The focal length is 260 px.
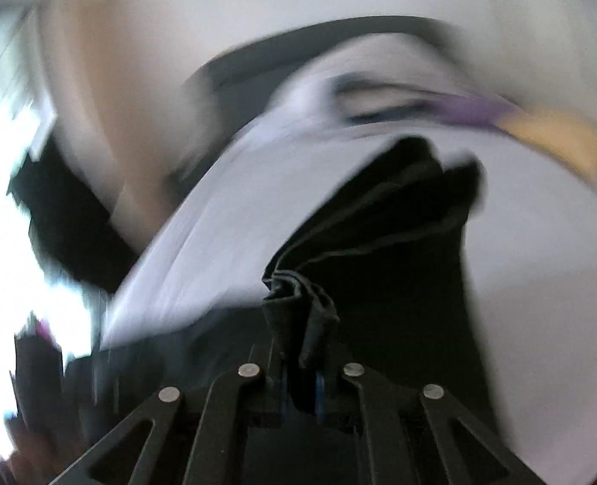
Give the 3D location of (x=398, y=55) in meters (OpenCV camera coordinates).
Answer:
(0.483, -0.910, 0.971)

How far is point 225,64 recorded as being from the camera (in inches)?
62.16

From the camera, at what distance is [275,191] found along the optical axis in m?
0.727

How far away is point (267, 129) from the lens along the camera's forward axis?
137.0 centimetres

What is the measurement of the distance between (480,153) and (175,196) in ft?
6.149

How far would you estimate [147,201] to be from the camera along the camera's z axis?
1.682 metres

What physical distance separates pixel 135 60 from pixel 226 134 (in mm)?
1217

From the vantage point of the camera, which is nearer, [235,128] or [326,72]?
[326,72]

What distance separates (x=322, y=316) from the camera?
0.243ft

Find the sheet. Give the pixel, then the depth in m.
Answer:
[254, 220], 0.612 m

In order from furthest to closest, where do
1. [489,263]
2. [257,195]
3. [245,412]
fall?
[257,195]
[489,263]
[245,412]

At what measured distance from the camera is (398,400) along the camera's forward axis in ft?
0.195

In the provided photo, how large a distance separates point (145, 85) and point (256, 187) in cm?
193.2

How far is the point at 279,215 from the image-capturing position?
1.937ft

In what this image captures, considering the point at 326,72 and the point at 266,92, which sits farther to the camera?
the point at 266,92

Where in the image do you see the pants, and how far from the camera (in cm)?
(301,309), 7.9 cm

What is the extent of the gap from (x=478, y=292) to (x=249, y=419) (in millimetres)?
310

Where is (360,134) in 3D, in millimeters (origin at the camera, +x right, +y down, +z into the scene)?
(235, -411, 927)

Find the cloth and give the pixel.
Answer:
[403,220]

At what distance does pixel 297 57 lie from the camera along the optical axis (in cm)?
161.0
